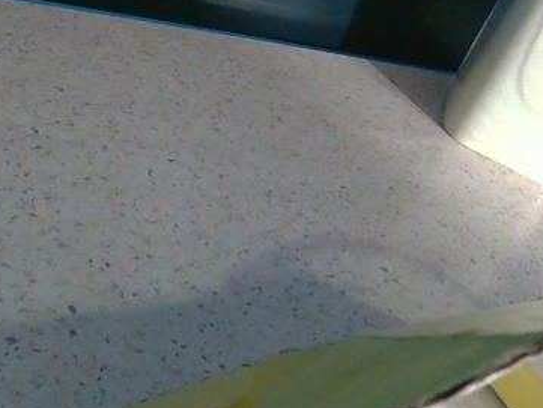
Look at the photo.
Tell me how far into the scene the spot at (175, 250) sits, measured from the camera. 28.1 centimetres
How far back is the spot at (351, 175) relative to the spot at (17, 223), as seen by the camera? 12.8 centimetres
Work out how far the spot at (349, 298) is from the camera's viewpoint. 29.8 centimetres
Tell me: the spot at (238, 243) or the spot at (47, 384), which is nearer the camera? the spot at (47, 384)
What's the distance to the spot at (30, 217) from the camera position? 26.6 centimetres
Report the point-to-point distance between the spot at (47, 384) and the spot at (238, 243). 12.1 centimetres
